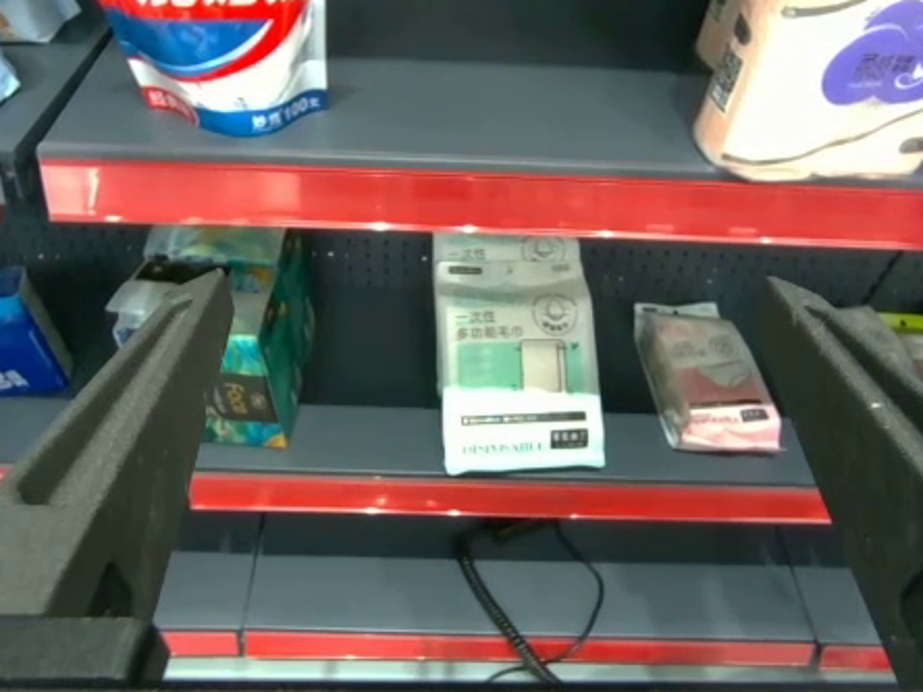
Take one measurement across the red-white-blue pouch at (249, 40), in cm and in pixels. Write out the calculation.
Actual span ≈ 12.5 cm
Opposite edges: (119, 40), (323, 40)
Span in the image = 323 − 119 = 204 px
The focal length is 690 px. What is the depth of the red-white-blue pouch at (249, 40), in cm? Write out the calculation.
Depth = focal length × actual span / span in the image = 690 × 12.5 / 204 = 42.3 cm
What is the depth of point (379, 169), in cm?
42.7
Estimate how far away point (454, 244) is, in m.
0.757
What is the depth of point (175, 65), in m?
0.415
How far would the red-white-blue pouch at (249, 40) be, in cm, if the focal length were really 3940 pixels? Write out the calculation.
Depth = focal length × actual span / span in the image = 3940 × 12.5 / 204 = 241.4 cm
